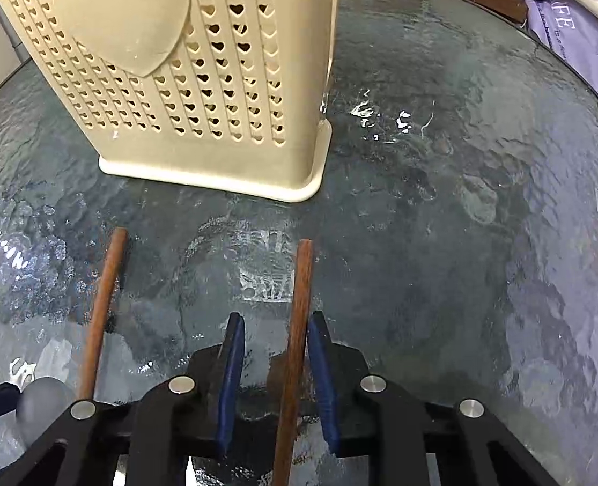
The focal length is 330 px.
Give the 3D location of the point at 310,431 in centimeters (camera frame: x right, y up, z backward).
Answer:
(0.5, -7.2, -11.2)

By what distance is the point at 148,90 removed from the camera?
110 millimetres

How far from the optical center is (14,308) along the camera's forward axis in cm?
13.1

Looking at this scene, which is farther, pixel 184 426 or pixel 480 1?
pixel 480 1

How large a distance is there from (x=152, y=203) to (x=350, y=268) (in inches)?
4.18

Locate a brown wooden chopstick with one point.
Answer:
[293, 346]

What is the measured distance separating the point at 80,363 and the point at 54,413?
3.1cm

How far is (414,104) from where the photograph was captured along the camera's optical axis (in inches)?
7.90

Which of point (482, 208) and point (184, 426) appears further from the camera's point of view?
point (482, 208)

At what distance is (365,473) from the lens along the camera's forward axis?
0.104 metres

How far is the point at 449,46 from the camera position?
0.818ft

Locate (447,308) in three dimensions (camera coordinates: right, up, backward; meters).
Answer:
(0.067, -0.029, -0.137)

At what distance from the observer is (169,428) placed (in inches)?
2.39

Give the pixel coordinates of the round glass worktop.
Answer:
(489, 239)

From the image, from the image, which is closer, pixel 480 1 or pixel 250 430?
pixel 250 430

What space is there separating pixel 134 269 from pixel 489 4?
682 mm

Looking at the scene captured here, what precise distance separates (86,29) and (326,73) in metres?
0.094

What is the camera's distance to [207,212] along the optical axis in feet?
0.521

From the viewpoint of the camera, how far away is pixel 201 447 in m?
0.063
